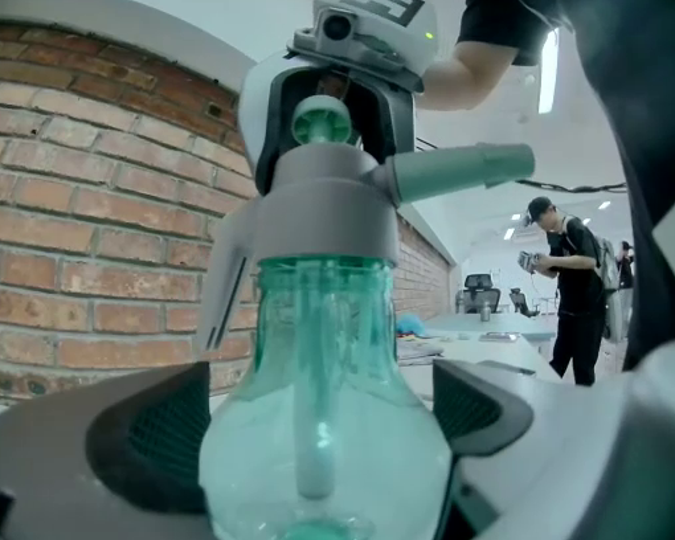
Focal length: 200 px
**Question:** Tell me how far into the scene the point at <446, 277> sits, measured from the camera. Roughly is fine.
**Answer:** 251 cm

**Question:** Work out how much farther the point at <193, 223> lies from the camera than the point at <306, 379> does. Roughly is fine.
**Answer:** 25 cm

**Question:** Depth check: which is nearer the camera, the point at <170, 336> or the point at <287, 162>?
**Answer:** the point at <287, 162>

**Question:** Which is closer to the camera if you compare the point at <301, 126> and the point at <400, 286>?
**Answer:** the point at <301, 126>

